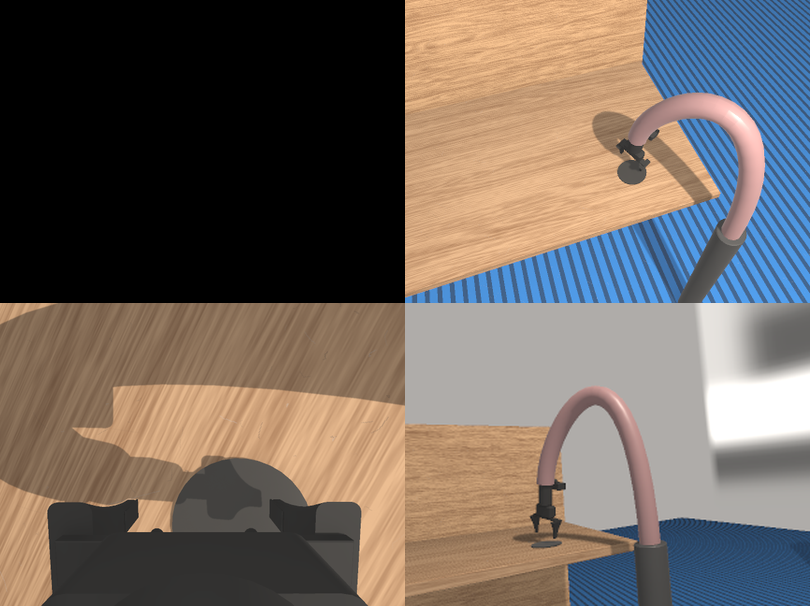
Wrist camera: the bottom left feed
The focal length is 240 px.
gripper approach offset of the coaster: 2 cm
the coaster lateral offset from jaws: right by 2 cm
